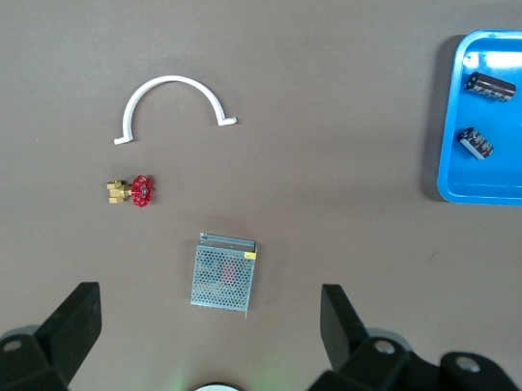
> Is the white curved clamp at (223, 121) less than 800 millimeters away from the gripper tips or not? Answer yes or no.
Yes.
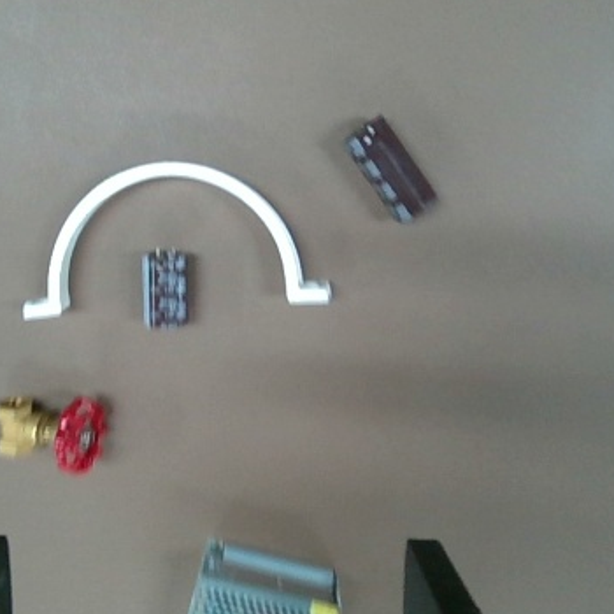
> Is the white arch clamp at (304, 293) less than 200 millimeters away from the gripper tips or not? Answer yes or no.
No.
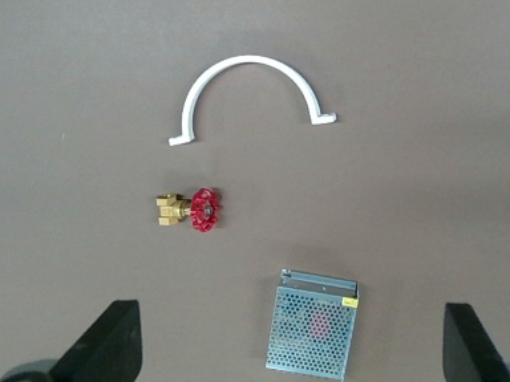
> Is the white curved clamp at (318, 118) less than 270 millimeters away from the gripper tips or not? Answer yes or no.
No.
